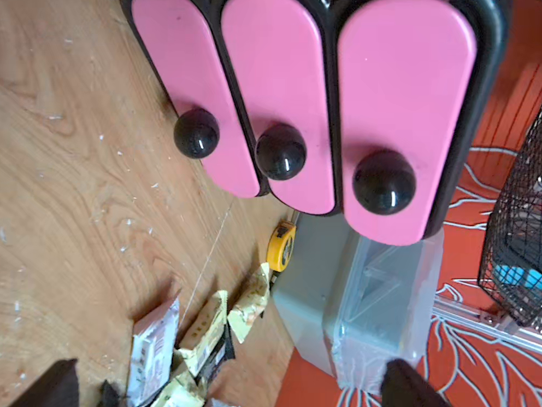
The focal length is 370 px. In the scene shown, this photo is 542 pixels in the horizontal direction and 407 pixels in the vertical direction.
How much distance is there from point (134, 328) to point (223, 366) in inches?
9.17

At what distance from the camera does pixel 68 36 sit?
16.7 centimetres

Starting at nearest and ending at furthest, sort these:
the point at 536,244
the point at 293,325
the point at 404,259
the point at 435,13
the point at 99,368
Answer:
1. the point at 435,13
2. the point at 99,368
3. the point at 536,244
4. the point at 404,259
5. the point at 293,325

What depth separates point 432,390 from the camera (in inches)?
3.52

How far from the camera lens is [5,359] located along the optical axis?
18.1cm

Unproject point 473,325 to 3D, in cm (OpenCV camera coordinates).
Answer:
(42.2, 23.7, 86.7)

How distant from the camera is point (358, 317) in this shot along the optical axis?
0.528 meters

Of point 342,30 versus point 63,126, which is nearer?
point 342,30

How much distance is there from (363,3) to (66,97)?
14.7cm

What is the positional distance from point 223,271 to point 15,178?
273mm

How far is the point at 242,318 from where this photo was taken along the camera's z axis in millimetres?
438

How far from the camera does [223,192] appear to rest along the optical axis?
368 millimetres

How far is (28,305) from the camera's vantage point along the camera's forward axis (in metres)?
0.185

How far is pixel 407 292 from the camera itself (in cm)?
53.9

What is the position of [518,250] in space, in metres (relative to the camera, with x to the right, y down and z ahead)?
(0.272, 0.047, 0.456)

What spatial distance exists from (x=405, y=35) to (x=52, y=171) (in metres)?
0.175

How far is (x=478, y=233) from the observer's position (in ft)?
2.239

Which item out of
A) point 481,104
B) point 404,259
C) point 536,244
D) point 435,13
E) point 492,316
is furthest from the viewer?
point 492,316

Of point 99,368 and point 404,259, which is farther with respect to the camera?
point 404,259

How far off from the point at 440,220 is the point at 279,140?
0.109 metres

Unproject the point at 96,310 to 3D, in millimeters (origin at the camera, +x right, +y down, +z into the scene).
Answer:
(-116, 66, 237)

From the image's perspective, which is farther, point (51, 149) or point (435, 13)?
point (51, 149)

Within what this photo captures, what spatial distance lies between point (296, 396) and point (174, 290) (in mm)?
626
